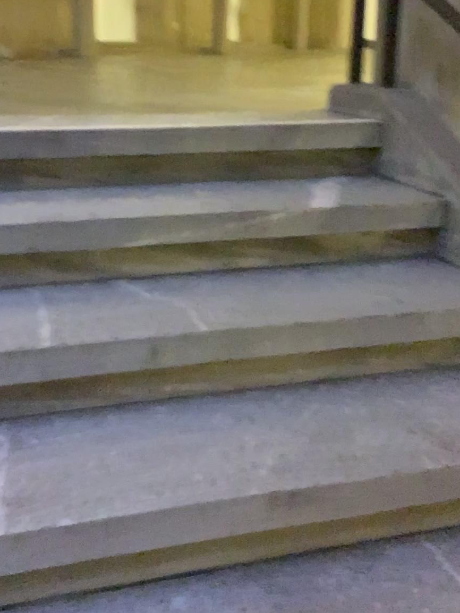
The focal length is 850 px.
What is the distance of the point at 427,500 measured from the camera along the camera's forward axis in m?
1.52

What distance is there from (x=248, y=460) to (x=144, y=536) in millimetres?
224

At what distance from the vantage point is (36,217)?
1.77 metres

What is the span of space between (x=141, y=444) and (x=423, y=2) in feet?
4.56

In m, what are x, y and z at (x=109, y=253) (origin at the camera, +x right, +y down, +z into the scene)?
(-0.27, -0.12, 1.88)

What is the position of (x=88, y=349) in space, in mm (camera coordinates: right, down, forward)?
(-257, 77, 1564)

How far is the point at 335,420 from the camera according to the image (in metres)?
1.61

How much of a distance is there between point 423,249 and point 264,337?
0.64m

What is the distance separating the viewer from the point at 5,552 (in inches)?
49.6

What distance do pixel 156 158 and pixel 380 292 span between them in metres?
0.69

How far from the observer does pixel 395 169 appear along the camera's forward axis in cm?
223

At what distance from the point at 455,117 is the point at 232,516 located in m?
1.47

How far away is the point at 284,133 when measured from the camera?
2249 millimetres

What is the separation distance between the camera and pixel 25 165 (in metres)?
2.09

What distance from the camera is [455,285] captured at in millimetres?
1922

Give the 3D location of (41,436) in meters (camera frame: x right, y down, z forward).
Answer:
(-0.33, 0.22, 1.50)

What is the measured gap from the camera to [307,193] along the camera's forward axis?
2057mm
